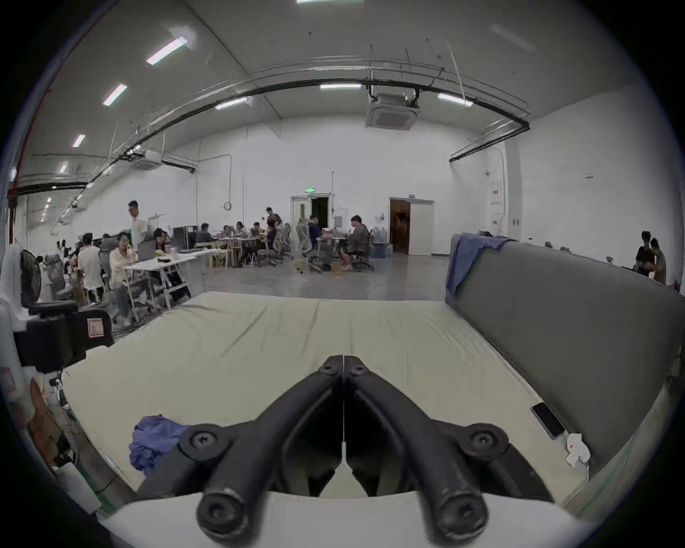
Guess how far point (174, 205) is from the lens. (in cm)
~635.1 centimeters.

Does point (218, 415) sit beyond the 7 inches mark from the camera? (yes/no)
Yes.

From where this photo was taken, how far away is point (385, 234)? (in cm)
~699.0 centimeters.

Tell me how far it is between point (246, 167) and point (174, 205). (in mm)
~3746 millimeters.

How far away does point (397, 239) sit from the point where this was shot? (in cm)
~723.1 centimeters.

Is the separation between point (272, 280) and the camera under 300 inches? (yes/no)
Yes.

